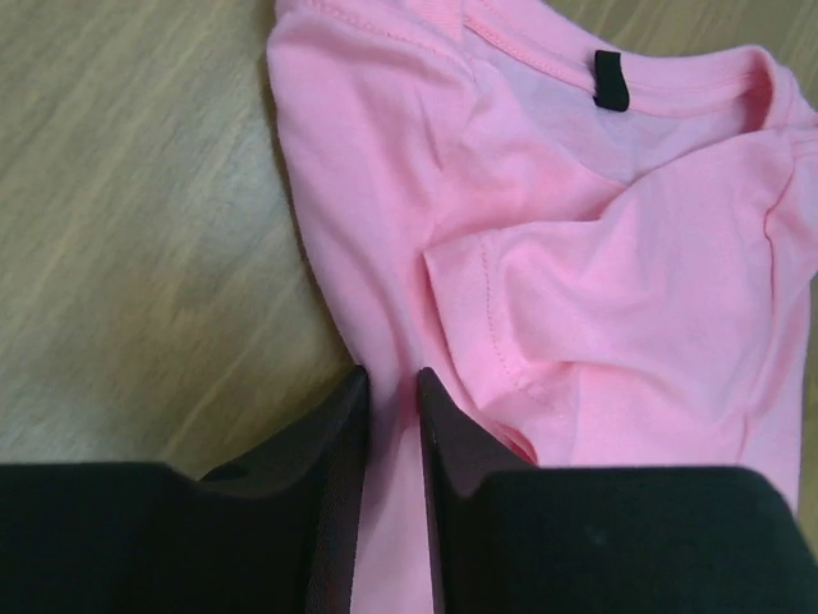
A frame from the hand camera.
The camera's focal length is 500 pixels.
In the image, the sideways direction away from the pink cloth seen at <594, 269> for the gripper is left.
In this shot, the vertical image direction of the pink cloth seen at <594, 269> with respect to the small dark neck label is down.
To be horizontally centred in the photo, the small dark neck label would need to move left.
